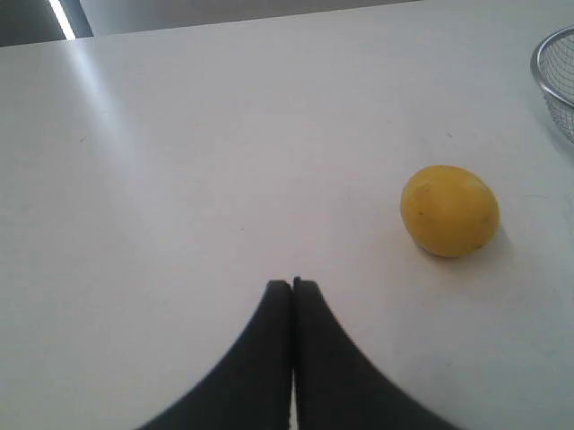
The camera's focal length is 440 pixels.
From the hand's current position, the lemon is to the right.
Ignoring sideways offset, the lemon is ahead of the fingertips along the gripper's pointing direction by 0.140 metres.
